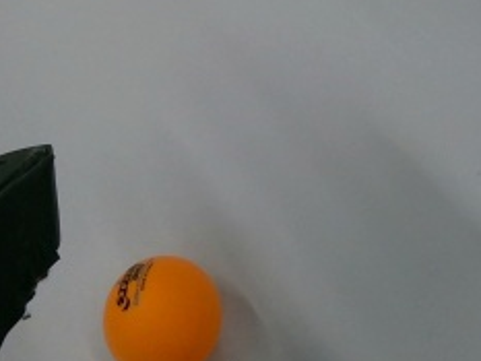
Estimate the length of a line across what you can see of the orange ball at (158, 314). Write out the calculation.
Physical size ≈ 3.9 cm
Edges: (104, 314), (223, 314)
Size in pixels = 223 - 104 = 119 px
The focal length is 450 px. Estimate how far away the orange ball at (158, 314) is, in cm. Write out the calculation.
Distance from the camera = focal length * physical size / size in pixels = 450 * 3.9 / 119 = 14.7 cm
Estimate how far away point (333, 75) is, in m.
0.235
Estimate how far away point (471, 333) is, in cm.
16.6
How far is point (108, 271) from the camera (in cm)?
18.4
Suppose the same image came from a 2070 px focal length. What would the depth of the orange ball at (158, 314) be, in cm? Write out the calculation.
Distance from the camera = focal length * physical size / size in pixels = 2070 * 3.9 / 119 = 67.8 cm
